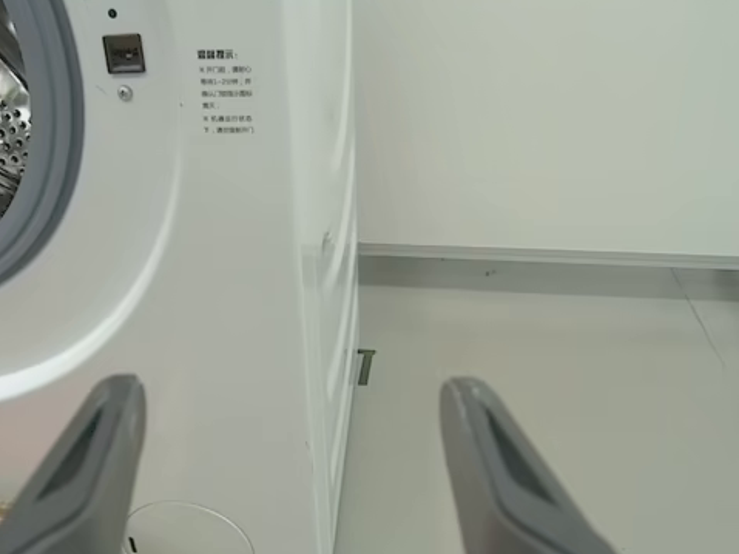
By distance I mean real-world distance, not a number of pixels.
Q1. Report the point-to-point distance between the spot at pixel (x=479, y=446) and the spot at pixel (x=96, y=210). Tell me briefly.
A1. The distance is about 41.6cm.

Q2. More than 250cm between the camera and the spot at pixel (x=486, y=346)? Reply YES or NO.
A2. NO

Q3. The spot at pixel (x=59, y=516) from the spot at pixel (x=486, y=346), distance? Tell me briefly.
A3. About 98.7cm, straight-line.

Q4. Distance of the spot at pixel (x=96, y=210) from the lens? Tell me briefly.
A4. Close to 46.6cm.

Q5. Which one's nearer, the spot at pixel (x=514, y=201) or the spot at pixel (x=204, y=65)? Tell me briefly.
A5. The nearer one is the spot at pixel (x=204, y=65).

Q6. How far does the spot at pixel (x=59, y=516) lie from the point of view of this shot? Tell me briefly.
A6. 7.6cm, roughly.

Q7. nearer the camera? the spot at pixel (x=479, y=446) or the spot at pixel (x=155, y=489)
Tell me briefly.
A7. The spot at pixel (x=479, y=446) is closer to the camera.

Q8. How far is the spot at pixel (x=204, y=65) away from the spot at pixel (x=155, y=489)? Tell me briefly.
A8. I'd say 31.1cm.

